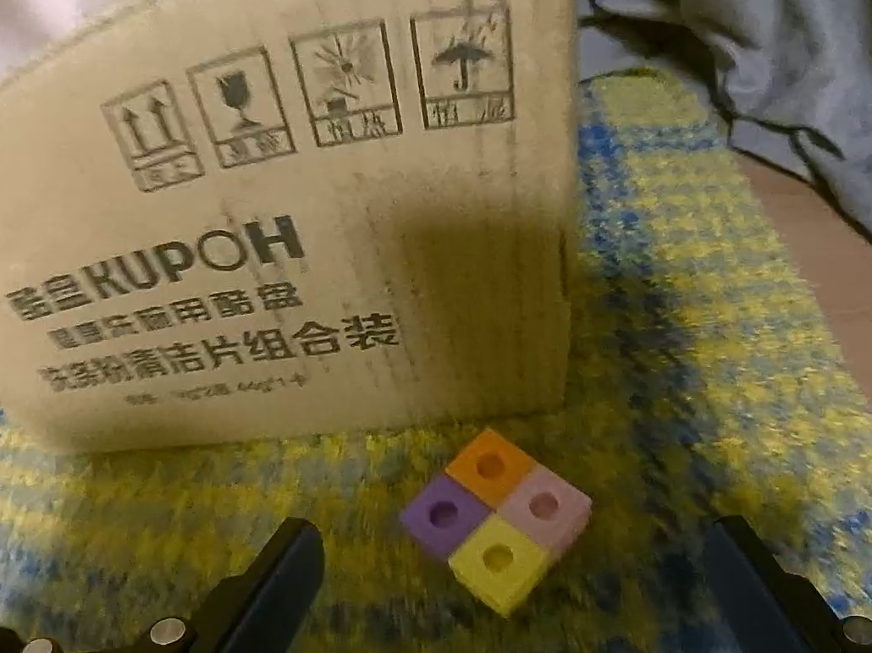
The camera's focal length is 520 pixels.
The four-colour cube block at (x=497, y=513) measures 4.1cm across.
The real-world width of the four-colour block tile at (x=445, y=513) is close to 2.0cm.
